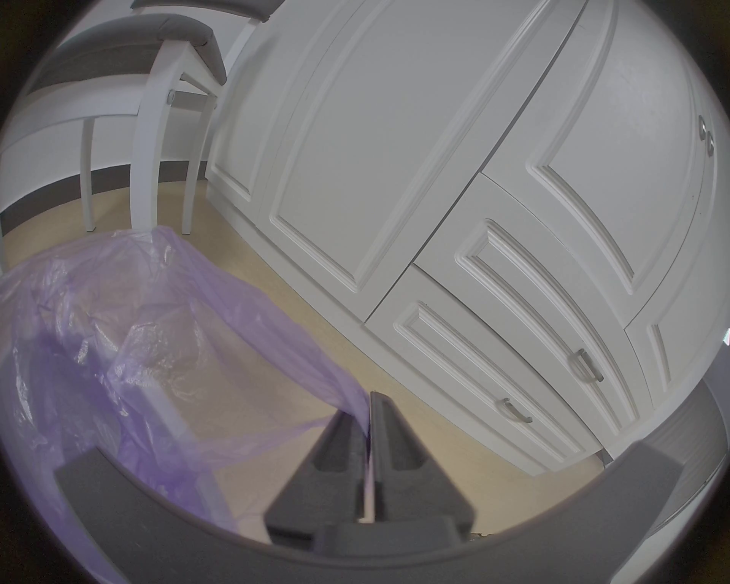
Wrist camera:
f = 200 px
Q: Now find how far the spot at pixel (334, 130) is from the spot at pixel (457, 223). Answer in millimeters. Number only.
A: 291
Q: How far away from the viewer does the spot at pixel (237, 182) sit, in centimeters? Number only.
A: 48.0
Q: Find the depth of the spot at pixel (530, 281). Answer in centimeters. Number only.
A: 25.4
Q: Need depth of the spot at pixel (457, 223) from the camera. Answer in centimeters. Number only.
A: 28.2
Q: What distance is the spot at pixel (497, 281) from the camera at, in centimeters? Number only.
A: 28.2
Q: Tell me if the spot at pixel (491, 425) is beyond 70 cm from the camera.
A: no
